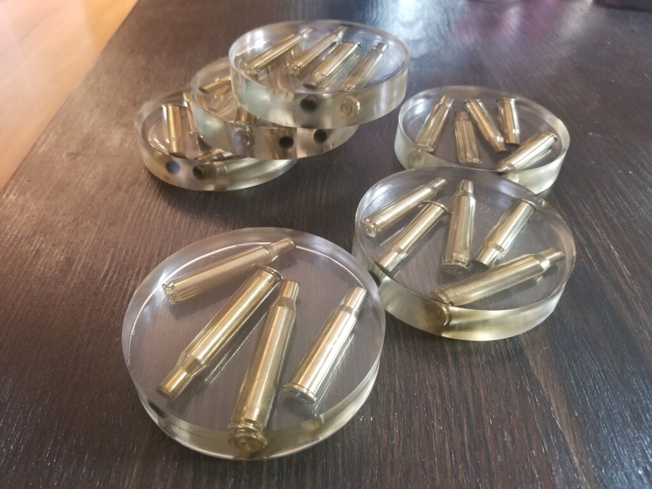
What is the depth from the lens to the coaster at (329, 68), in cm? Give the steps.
Edge pixels: (230, 75), (408, 75)
Physical size parallel to the image plane ≈ 9.9 cm
Size in pixels = 408 - 230 = 178 px
Focal length ≈ 490 px
Depth = focal length · physical size / size in pixels = 490 · 9.9 / 178 = 27.3 cm
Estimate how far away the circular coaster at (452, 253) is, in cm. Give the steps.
Edge pixels: (352, 251), (576, 251)
Physical size parallel to the image plane ≈ 10.4 cm
Size in pixels = 576 - 352 = 224 px
Depth = focal length · physical size / size in pixels = 490 · 10.4 / 224 = 22.8 cm
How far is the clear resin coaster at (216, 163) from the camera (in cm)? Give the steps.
Edge pixels: (139, 107), (262, 184)
Physical size parallel to the image plane ≈ 8.7 cm
Size in pixels = √((262 - 139)² + (184 - 107)²) = 145 px
Depth = focal length · physical size / size in pixels = 490 · 8.7 / 145 = 29.4 cm
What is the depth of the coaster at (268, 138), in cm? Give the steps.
Edge pixels: (194, 75), (335, 148)
Physical size parallel to the image plane ≈ 9.2 cm
Size in pixels = √((335 - 194)² + (148 - 75)²) = 159 px
Depth = focal length · physical size / size in pixels = 490 · 9.2 / 159 = 28.4 cm
